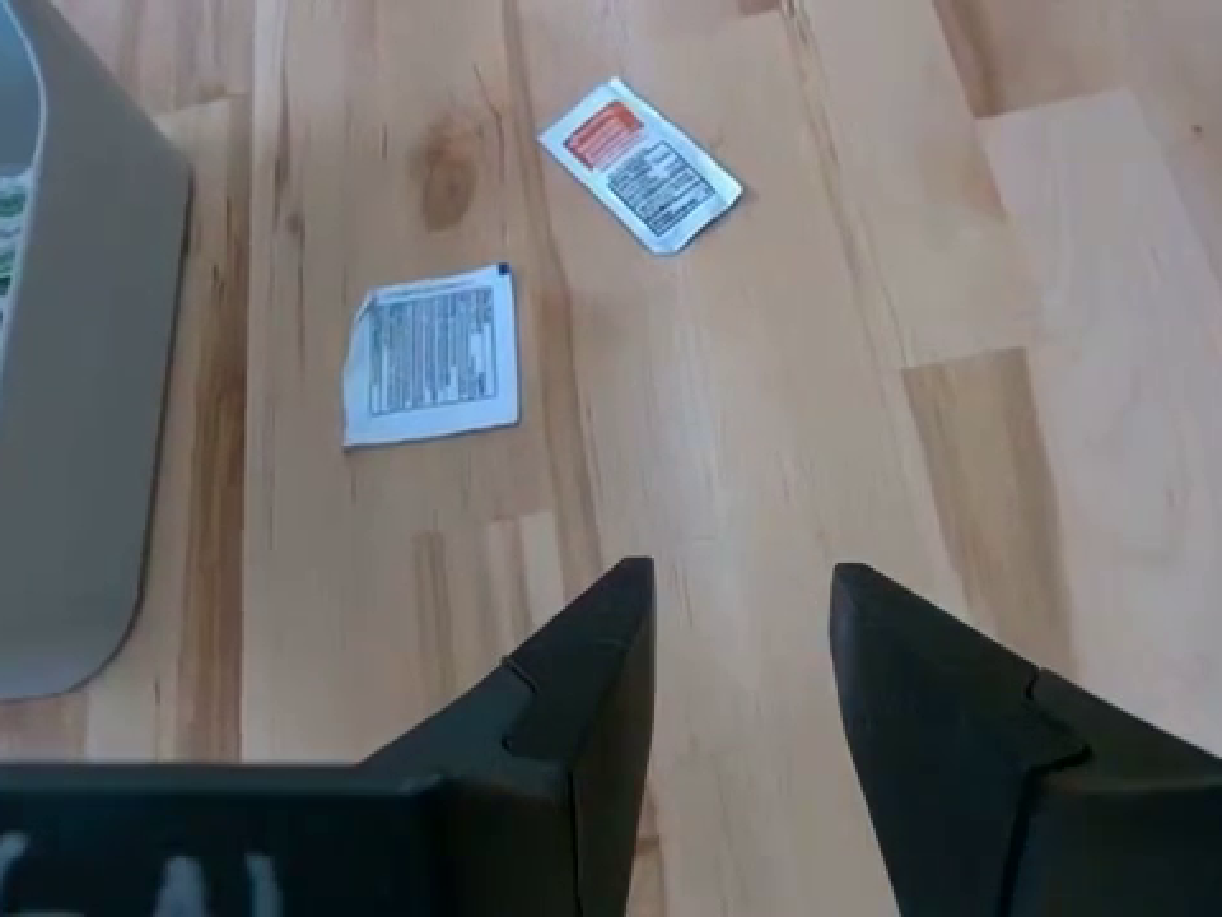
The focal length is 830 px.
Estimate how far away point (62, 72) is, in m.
0.214
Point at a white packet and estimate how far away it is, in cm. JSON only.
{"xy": [650, 174], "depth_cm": 24.3}
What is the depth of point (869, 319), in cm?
21.9
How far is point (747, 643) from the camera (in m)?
0.197
